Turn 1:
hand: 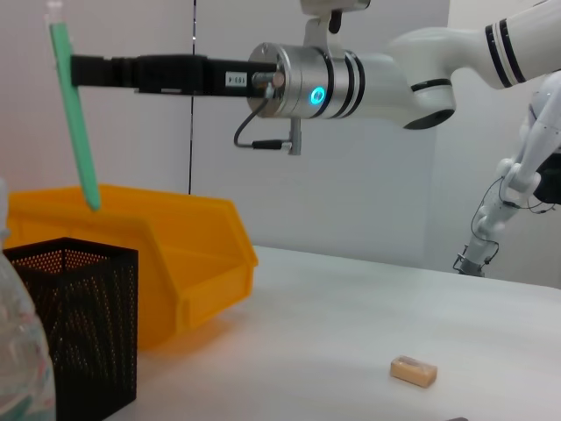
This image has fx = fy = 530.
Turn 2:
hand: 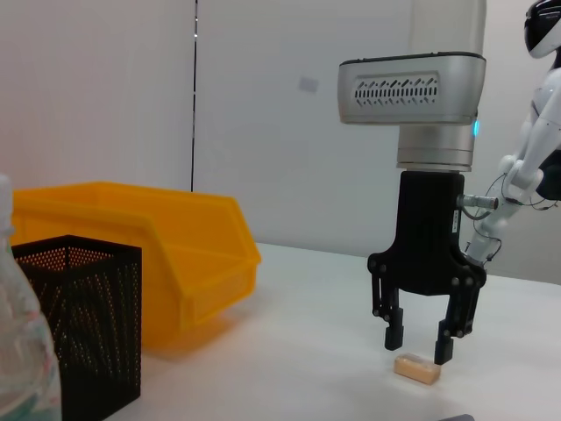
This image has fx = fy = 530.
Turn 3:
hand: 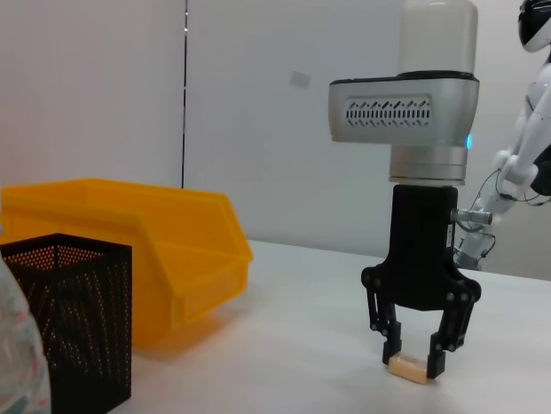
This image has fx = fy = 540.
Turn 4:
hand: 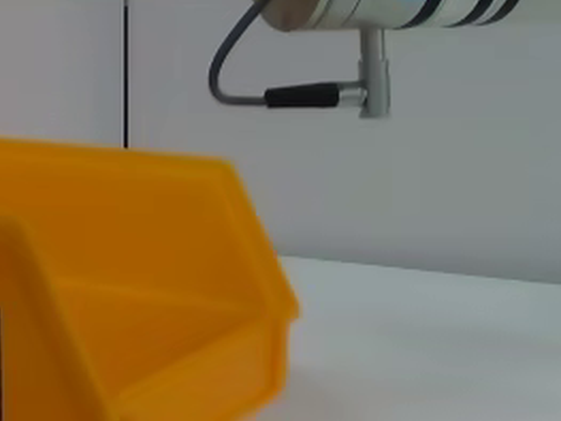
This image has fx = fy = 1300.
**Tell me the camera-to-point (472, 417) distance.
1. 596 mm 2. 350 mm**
1

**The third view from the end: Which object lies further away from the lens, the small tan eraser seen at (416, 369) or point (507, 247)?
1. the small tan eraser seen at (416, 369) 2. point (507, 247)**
2

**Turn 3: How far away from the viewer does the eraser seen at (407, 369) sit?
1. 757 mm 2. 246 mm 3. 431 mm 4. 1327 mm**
3

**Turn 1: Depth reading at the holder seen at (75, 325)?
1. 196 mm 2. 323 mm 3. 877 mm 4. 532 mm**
2

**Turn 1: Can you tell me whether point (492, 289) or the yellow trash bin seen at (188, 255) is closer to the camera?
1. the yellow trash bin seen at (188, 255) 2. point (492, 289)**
1

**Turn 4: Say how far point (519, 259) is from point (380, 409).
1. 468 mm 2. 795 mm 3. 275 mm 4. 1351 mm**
3

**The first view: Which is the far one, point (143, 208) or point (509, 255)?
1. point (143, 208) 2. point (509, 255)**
2

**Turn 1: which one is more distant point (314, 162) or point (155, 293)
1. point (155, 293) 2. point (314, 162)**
2

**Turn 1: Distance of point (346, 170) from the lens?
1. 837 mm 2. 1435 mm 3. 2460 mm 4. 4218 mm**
1

